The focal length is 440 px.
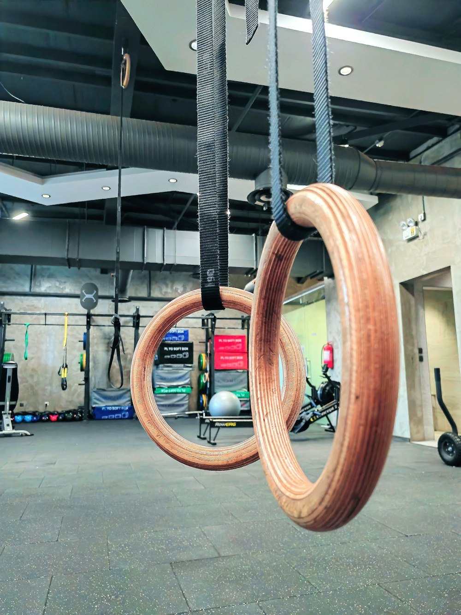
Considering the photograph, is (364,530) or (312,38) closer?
(312,38)

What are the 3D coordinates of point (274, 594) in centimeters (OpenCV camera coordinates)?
(20, 129, 198)

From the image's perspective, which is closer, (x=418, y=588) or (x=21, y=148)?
(x=418, y=588)

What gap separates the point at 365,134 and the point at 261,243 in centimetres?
308

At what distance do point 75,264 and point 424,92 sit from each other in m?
5.95

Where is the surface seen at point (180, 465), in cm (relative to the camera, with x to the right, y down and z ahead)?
(-56, 174, 486)

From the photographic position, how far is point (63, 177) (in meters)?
5.73

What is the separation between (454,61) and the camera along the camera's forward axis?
3.42 metres

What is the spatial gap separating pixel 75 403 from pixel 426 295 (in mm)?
7835

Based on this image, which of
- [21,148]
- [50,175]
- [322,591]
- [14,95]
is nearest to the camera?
[322,591]

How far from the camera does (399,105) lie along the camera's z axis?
406cm

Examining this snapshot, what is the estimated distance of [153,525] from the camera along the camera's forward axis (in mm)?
2900

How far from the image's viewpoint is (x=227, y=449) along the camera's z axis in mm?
777

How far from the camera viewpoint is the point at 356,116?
5152 millimetres

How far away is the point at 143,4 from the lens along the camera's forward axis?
2.81 meters

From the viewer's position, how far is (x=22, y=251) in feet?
23.4

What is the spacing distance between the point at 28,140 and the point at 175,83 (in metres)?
1.66

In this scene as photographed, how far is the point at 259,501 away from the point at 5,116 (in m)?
3.69

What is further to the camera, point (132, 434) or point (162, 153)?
point (132, 434)

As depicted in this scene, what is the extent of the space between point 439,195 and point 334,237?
516 centimetres

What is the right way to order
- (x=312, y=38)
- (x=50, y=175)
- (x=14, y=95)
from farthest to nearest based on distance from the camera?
(x=50, y=175)
(x=14, y=95)
(x=312, y=38)

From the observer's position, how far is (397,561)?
7.54 ft

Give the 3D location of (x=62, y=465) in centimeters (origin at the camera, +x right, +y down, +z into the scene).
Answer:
(-184, 172, 481)
